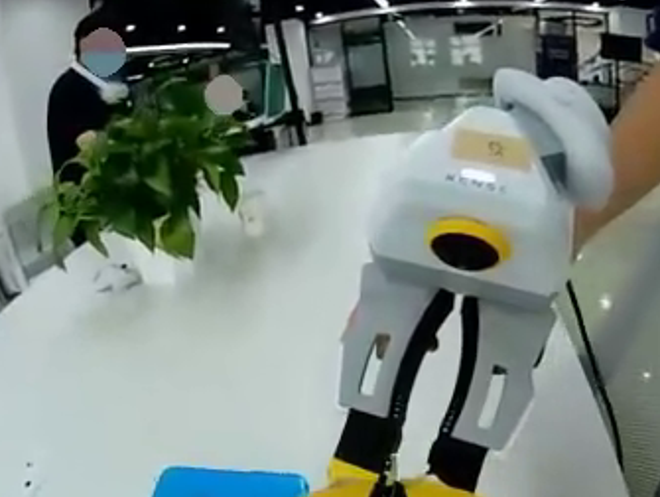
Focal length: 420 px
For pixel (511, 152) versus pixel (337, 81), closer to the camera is pixel (511, 152).
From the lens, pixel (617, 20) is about four thousand four hundred ninety millimetres away.
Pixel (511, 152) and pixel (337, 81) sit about six thousand three hundred forty-seven millimetres from each other.
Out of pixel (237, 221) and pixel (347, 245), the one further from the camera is pixel (237, 221).
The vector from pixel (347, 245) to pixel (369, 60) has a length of five thousand eight hundred eight millimetres.
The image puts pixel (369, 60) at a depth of five thousand seven hundred seventy-five millimetres.
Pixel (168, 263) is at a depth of seven hundred five millimetres.
